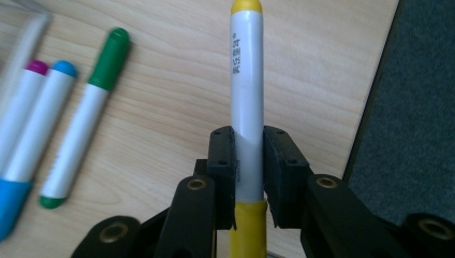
Question: how long the green marker near (85, 117) is (inches)?
Answer: 5.2

Question: I'd like to know the width of the green marker near (85, 117). Answer in inches.
Answer: 0.6

Question: So how far away from us is the green marker near (85, 117) in this picture (inches)?
Answer: 6.4

Question: So how far away from us is the yellow marker near (246, 81) in this picture (inches)?
Answer: 3.9

